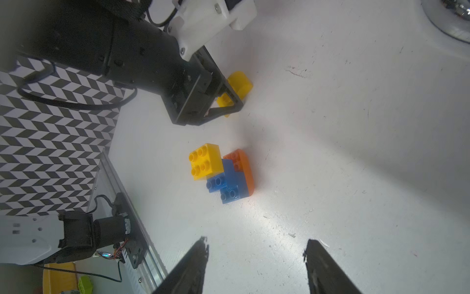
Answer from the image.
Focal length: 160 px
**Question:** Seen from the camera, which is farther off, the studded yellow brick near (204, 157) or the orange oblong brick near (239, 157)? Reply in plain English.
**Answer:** Of the pair the studded yellow brick near (204, 157) and the orange oblong brick near (239, 157), the one farther out is the orange oblong brick.

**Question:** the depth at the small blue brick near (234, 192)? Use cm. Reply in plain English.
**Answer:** The small blue brick near (234, 192) is at a depth of 19.7 centimeters.

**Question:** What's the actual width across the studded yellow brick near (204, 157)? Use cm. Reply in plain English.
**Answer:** The true width of the studded yellow brick near (204, 157) is 3.5 centimeters.

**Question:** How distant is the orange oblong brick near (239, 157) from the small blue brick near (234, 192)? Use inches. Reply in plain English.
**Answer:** From the small blue brick near (234, 192) to the orange oblong brick near (239, 157) it is 1.7 inches.

